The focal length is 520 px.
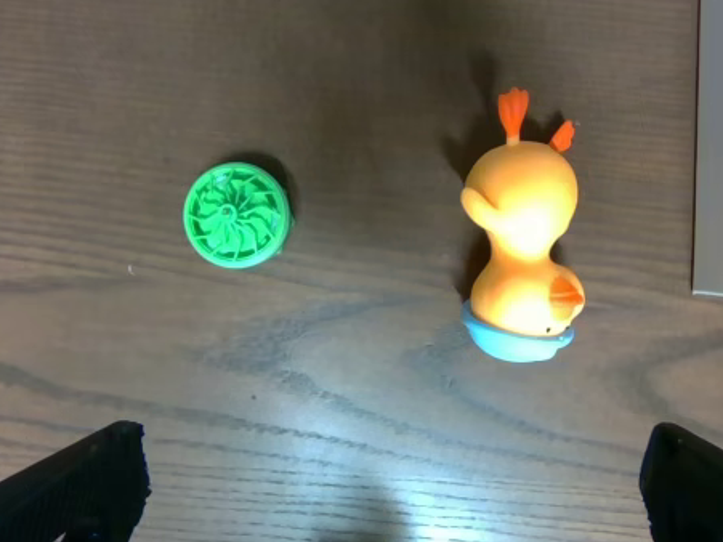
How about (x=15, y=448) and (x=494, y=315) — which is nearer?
(x=494, y=315)

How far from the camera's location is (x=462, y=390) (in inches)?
11.02

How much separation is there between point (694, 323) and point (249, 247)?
240mm

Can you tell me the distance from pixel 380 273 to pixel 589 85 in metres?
0.151

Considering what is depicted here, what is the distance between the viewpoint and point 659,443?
3.44 inches

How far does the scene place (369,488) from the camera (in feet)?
0.929

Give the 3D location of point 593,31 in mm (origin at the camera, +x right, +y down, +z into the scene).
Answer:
(126, -130, 272)

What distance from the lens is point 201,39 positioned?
282mm

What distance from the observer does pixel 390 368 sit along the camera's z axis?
0.923 feet

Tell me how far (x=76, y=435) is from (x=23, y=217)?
12.2 cm

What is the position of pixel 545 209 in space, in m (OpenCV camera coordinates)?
(0.083, -0.028, 0.230)

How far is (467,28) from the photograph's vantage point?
0.276 metres

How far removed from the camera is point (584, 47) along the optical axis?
273 mm

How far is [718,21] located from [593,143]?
0.284 ft

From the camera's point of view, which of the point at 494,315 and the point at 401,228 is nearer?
the point at 494,315

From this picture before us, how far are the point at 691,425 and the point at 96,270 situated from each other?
13.17 inches

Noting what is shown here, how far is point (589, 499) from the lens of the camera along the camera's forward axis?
0.911 ft

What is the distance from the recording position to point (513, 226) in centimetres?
23.1

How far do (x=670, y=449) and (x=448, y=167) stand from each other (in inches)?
8.35

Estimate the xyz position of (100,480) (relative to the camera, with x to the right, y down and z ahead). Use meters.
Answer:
(-0.041, 0.033, 0.083)

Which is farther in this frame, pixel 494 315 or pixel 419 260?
pixel 419 260
